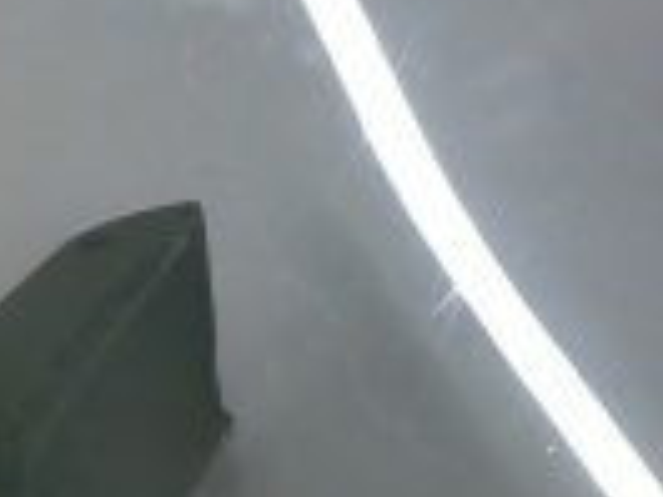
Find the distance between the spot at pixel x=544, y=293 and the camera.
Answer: 4.4 inches.
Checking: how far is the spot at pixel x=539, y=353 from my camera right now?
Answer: 4.3 inches.
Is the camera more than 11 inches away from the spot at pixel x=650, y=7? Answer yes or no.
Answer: No.
